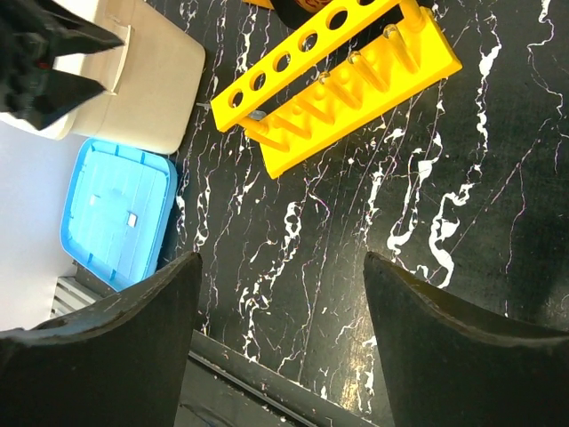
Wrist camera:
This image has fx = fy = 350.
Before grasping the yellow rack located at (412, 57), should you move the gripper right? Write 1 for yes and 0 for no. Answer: 1
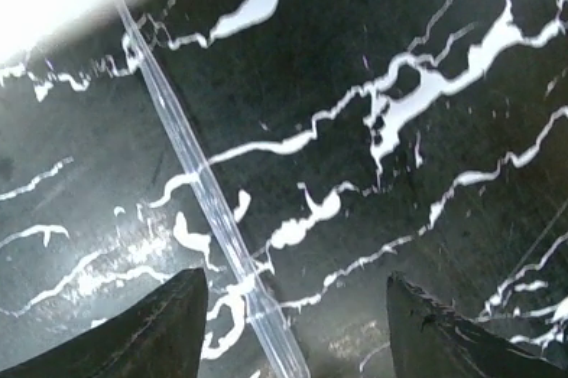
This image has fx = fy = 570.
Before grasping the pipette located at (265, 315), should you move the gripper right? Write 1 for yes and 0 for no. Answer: 0
